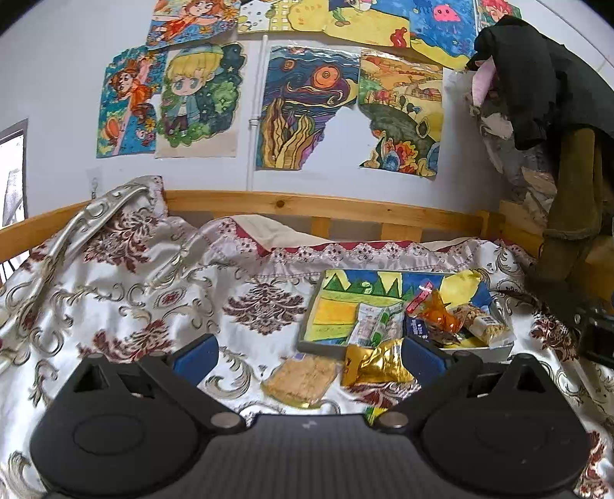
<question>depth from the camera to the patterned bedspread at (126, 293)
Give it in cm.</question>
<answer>43.7</answer>
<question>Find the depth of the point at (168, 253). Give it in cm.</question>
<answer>54.9</answer>
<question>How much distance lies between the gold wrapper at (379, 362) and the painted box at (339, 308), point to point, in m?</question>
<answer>0.187</answer>
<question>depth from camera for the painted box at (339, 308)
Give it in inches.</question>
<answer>21.4</answer>
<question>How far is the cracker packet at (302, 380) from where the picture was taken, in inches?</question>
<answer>13.6</answer>
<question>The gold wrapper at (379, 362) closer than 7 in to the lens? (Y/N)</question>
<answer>N.</answer>
